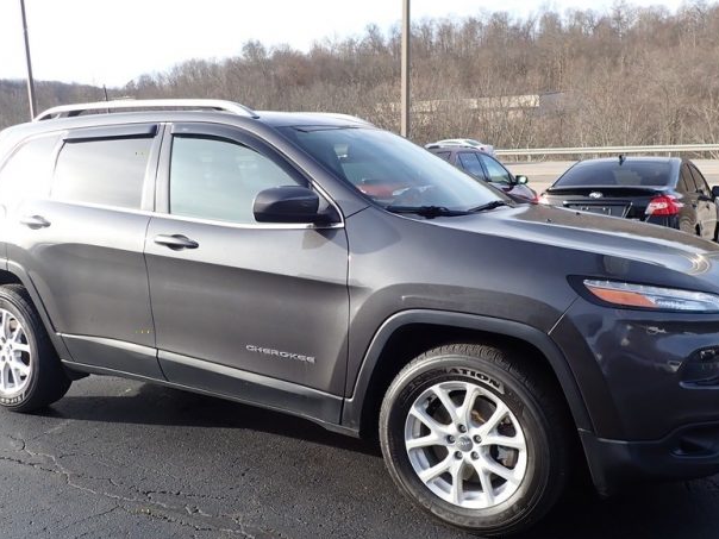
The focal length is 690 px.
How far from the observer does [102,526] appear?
122 inches

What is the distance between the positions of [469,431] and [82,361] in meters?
2.41

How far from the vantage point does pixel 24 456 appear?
3.85 m

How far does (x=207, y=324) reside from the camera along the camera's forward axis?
3516 millimetres

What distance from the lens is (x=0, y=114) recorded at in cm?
4898

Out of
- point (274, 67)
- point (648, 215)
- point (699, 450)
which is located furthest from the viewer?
point (274, 67)

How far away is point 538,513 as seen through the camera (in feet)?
9.24

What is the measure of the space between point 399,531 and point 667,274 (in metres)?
1.59

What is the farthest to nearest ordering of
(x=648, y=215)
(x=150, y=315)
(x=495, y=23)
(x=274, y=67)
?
(x=495, y=23), (x=274, y=67), (x=648, y=215), (x=150, y=315)

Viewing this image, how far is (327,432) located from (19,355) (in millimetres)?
2040

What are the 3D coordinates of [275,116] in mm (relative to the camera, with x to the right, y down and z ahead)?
(-460, -844, 3778)

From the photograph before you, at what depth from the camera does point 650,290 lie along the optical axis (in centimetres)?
267

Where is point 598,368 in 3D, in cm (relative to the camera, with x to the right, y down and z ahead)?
(92, 38, 262)

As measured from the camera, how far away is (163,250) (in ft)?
11.8

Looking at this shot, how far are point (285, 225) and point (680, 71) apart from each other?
52.9 metres

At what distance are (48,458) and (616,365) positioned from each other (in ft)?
9.96

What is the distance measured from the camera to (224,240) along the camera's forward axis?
3.44 meters

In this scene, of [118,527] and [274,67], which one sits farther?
[274,67]

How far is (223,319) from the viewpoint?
3456 mm

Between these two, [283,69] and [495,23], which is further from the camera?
[495,23]

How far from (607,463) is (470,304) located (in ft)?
2.68

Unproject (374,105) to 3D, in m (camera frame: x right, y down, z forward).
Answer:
(0.96, -10.46, 43.64)

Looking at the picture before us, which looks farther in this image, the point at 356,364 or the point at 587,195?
the point at 587,195
